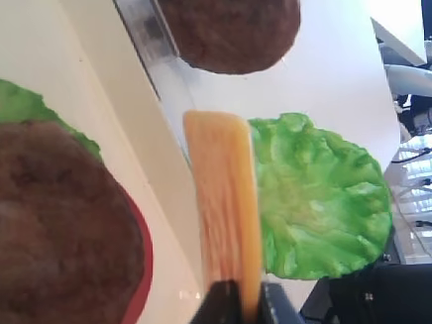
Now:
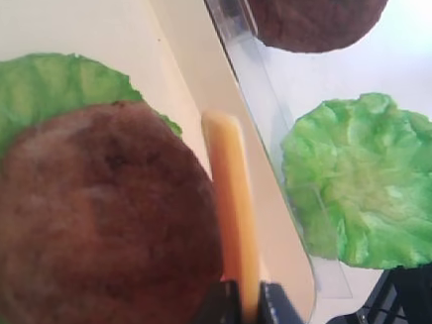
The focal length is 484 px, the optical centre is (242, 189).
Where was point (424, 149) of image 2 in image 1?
[340, 165]
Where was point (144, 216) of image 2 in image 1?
[52, 232]
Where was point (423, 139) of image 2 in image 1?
[339, 156]
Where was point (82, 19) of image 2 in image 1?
out of view
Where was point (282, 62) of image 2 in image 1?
[212, 82]
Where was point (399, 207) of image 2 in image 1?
[322, 220]
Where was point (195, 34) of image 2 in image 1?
[117, 55]
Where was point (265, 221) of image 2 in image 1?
[191, 235]
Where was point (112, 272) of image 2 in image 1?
[16, 288]
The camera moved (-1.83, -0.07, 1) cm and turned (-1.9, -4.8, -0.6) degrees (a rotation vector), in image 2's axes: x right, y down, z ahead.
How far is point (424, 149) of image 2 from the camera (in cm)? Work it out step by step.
Match in image 1: (340, 165)
Lens distortion: small
With the camera's turn undone = (340, 165) rotated by (1.9, 4.8, 0.6) degrees = (384, 149)
Shift in x = 384 - 424 = -40 px
Pixels from centre = 384 - 242 = 142 px
Depth = (focal length * move right - pixels from centre * move ahead) / shift = (484 * (-1.83) - 142 * 1) / (-40) = (-885.72 - 142) / (-40) = -1027.72 / (-40) = 25.7 cm
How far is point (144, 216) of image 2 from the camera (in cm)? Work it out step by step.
Match in image 1: (52, 232)
Lens distortion: small
With the camera's turn undone = (52, 232) rotated by (1.9, 4.8, 0.6) degrees = (97, 213)
Shift in x = 97 - 144 = -47 px
Pixels from centre = 97 - 242 = -145 px
Depth = (focal length * move right - pixels from centre * move ahead) / shift = (484 * (-1.83) - (-145) * 1) / (-47) = (-885.72 - (-145)) / (-47) = -740.72 / (-47) = 15.8 cm
